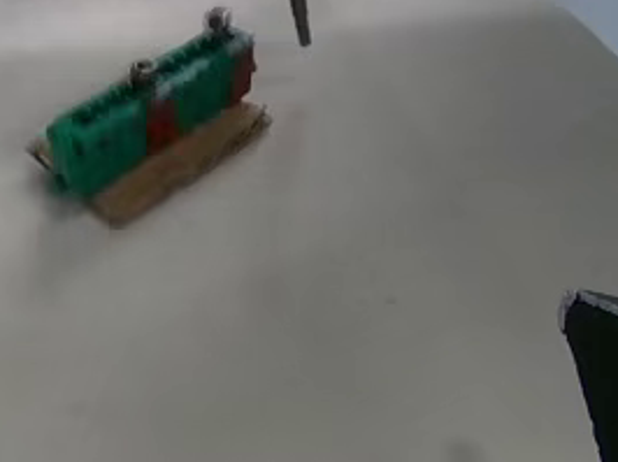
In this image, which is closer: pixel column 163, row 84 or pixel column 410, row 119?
pixel column 163, row 84
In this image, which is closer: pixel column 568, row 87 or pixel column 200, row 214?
pixel column 200, row 214
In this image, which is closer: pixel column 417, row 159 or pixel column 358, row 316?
pixel column 358, row 316
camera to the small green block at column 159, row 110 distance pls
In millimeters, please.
164mm
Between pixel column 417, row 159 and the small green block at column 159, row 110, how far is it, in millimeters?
53mm
